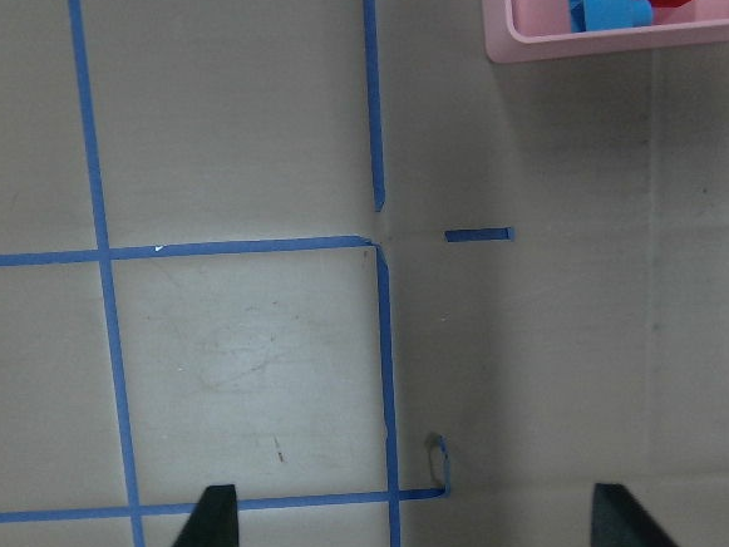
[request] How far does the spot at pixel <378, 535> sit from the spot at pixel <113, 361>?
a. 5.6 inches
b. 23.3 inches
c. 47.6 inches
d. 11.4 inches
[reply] d
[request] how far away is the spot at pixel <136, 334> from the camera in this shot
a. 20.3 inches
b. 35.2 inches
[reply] a
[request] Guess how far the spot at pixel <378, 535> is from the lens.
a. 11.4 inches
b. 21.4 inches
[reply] b
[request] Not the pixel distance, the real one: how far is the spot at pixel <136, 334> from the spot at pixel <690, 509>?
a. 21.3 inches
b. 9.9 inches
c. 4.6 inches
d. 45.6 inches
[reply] a
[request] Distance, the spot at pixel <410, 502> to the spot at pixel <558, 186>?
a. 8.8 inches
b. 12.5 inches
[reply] b
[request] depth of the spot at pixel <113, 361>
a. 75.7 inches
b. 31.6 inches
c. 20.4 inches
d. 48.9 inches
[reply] c
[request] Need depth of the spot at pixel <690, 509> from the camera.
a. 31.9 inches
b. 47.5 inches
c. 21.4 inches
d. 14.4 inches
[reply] c
